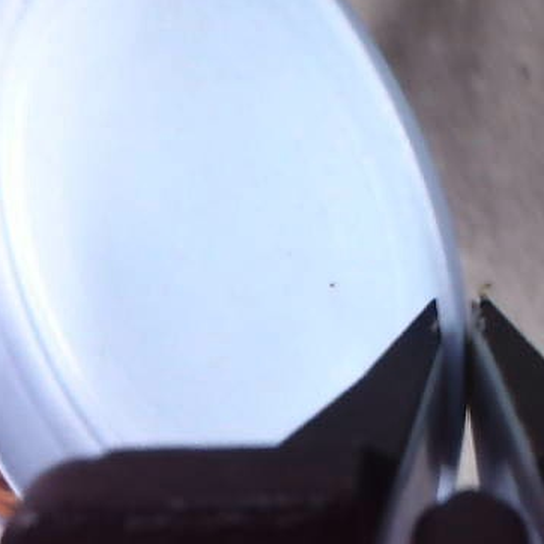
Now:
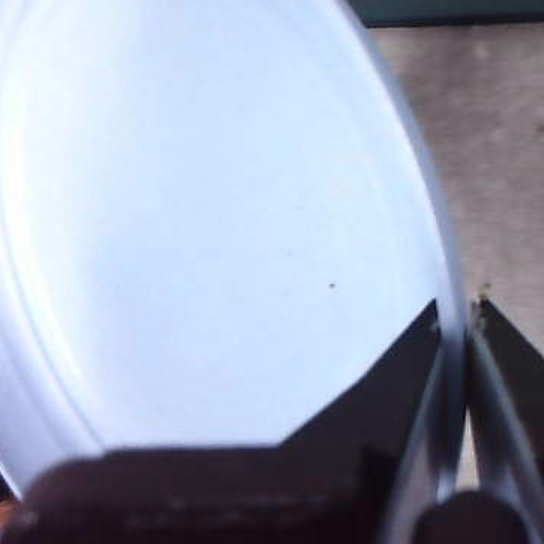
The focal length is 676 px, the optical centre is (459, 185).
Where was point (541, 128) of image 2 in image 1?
[524, 71]
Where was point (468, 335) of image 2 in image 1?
on the gripper
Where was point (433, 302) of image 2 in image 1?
on the gripper
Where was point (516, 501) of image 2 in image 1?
on the gripper
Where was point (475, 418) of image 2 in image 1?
on the gripper
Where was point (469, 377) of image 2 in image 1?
on the gripper
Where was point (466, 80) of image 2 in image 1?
[442, 24]
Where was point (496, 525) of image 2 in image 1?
on the gripper
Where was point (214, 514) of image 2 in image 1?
on the gripper
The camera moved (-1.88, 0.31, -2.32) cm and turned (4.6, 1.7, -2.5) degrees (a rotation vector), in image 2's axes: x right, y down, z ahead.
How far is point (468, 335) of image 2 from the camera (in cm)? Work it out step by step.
Same point in image 1: it moves with the camera, so can't triangulate
Estimated depth: about 11.7 cm
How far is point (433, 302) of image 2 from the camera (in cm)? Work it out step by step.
Same point in image 1: it moves with the camera, so can't triangulate
Estimated depth: about 12.5 cm
